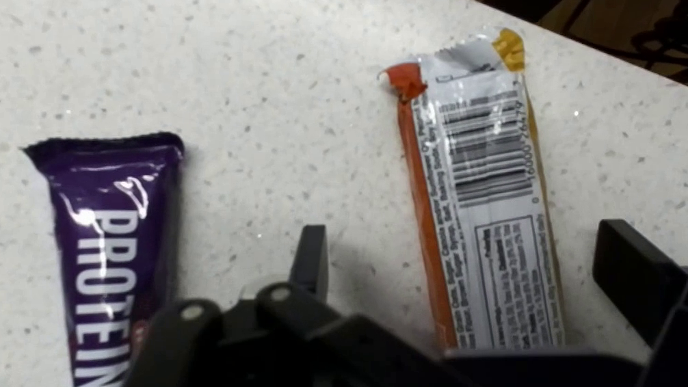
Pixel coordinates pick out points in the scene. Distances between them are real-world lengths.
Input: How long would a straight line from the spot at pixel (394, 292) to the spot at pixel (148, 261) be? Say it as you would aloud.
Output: three inches
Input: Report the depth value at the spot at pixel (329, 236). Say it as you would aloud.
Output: seven inches
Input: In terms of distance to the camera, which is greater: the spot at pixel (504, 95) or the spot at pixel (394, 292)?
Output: the spot at pixel (394, 292)
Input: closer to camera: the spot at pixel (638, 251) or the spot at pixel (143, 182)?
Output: the spot at pixel (638, 251)
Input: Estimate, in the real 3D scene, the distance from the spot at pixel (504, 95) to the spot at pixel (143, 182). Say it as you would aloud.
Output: five inches
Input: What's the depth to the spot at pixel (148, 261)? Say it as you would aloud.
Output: seven inches
